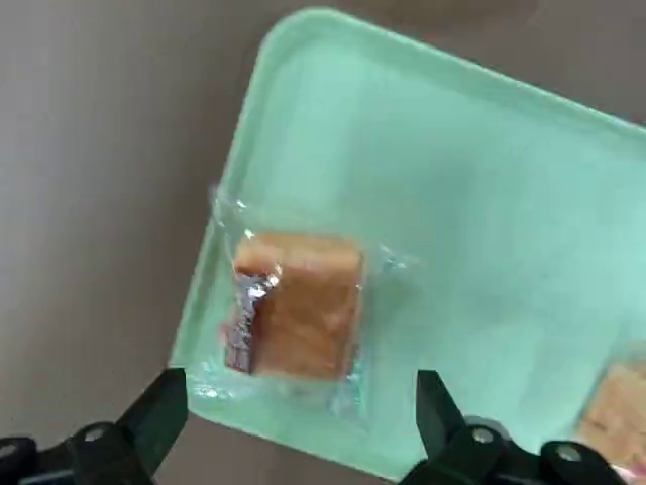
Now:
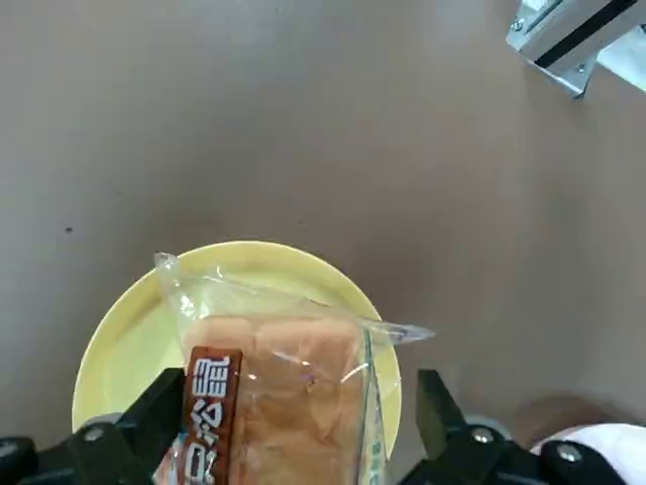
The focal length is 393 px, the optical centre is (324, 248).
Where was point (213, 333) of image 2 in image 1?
moved
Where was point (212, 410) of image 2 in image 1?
moved
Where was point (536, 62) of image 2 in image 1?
out of view
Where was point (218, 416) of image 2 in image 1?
moved
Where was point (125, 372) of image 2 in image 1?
out of view
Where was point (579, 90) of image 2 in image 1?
out of view
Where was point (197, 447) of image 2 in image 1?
moved
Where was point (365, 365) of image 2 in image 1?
moved
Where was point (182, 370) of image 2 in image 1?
on the gripper
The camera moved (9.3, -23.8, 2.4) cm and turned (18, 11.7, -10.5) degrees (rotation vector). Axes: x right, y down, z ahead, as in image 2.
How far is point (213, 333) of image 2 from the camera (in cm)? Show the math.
Same point in image 1: it moved, so can't triangulate
Depth by eye ≈ 14.6 cm
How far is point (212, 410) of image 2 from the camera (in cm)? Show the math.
Same point in image 1: it moved, so can't triangulate
Depth by eye ≈ 13.2 cm
